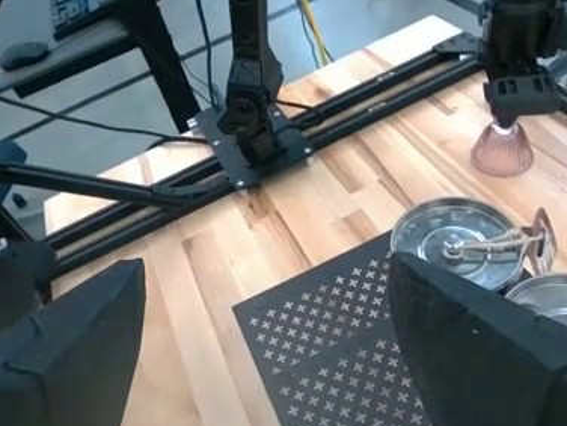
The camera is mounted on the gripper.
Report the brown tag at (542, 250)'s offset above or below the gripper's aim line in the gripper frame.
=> down by 7.9cm
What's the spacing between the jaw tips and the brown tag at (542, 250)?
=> 25.4cm
